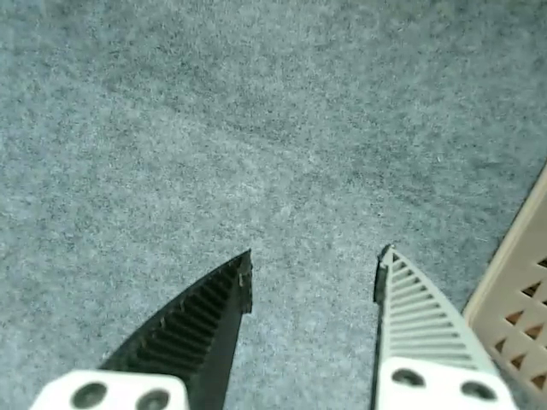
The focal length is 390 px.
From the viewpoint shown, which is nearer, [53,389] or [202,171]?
[53,389]

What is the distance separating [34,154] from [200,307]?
0.170 metres

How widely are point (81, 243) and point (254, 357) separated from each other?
0.389 ft

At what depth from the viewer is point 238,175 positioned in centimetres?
21.4

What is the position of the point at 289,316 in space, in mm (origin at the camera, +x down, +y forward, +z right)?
(63, 219, 9)

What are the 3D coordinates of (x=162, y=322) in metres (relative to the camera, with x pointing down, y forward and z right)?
(0.029, 0.094, -0.027)

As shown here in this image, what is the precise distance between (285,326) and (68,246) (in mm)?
132

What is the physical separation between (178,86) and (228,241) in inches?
3.51

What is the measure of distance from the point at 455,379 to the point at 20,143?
0.778 feet

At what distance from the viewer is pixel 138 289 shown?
22.3 cm

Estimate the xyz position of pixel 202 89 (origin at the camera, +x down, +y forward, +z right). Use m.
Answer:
(-0.063, 0.210, -0.038)

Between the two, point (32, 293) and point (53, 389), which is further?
point (32, 293)

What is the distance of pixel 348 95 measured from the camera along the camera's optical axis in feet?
0.679

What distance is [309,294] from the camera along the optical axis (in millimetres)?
218

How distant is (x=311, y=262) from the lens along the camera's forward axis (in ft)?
0.711

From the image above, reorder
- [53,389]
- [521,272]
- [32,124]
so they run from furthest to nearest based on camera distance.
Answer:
[32,124] → [521,272] → [53,389]

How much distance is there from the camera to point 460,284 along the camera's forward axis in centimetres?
21.5

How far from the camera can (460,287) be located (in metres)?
0.216

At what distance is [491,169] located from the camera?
0.682ft

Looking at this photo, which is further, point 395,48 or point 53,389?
point 395,48

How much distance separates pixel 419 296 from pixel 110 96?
189mm

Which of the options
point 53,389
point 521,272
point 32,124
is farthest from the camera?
point 32,124

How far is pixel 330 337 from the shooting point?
219 mm
